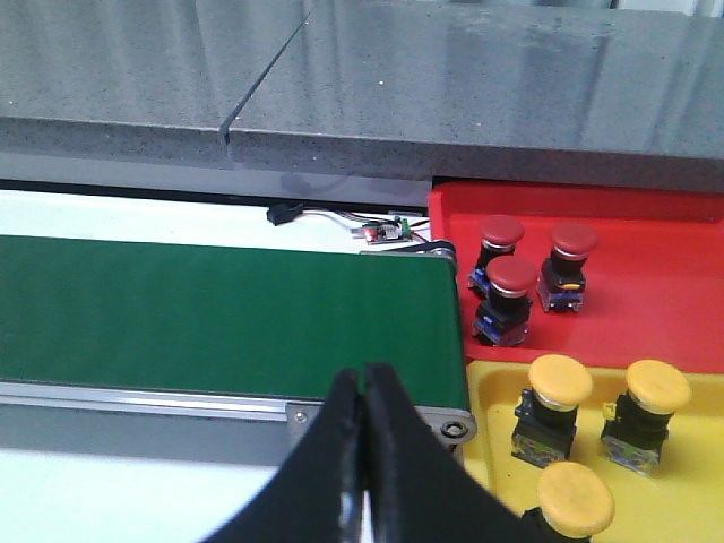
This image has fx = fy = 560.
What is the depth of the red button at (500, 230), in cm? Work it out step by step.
Actual size ≈ 3.5 cm
Endpoints: (481, 230), (524, 230)
Size in the image = 524 − 481 = 43 px
Distance from the camera = focal length × actual size ÷ size in the image = 560 × 3.5 ÷ 43 = 45.6 cm
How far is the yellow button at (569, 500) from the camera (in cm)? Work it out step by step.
Actual size ≈ 3.5 cm
Endpoints: (540, 500), (612, 500)
Size in the image = 612 − 540 = 72 px
Distance from the camera = focal length × actual size ÷ size in the image = 560 × 3.5 ÷ 72 = 27.2 cm
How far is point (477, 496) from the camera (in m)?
0.069
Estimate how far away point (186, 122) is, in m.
0.588
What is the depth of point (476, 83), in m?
0.701
